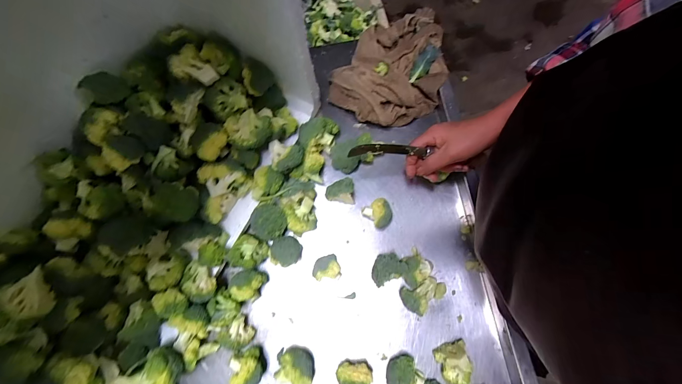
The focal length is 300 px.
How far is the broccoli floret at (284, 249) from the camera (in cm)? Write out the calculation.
Edges: (269, 250), (302, 250)
Actual size ≈ 5.0 cm
Size in pixels = 302 − 269 = 33 px
Distance = focal length × actual size ÷ size in pixels = 300 × 5.0 ÷ 33 = 45.5 cm
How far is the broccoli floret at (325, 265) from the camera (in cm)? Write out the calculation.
Edges: (313, 267), (340, 267)
Actual size ≈ 4.2 cm
Size in pixels = 340 − 313 = 27 px
Distance = focal length × actual size ÷ size in pixels = 300 × 4.2 ÷ 27 = 46.7 cm
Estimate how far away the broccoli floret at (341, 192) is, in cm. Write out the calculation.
Edges: (325, 190), (354, 190)
Actual size ≈ 4.6 cm
Size in pixels = 354 − 325 = 29 px
Distance = focal length × actual size ÷ size in pixels = 300 × 4.6 ÷ 29 = 47.6 cm
